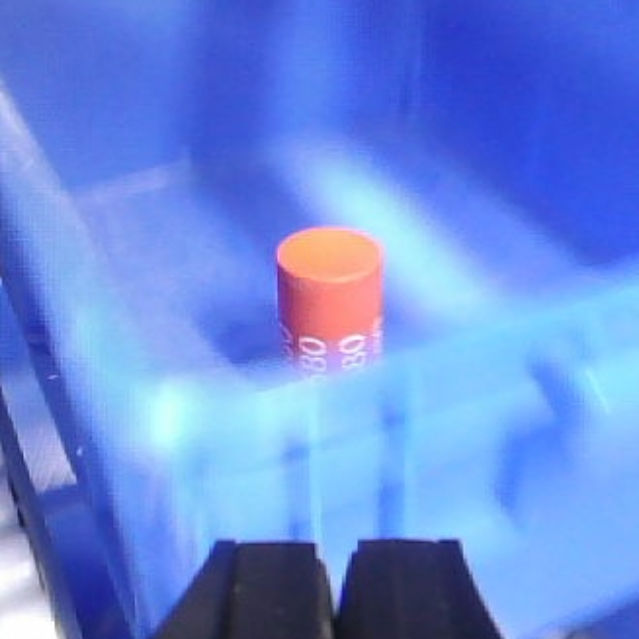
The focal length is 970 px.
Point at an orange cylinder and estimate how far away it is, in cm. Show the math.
Location: (329, 299)
Edge pixels: (278, 298), (383, 298)
Size in the image = 383 − 278 = 105 px
Physical size ≈ 4.4 cm
Distance from the camera = focal length × physical size / size in the image = 970 × 4.4 / 105 = 40.6 cm
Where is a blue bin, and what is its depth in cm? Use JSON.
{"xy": [596, 159], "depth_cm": 50.3}
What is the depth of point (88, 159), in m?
0.58
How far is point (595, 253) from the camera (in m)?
0.52
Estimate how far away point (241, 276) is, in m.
0.54
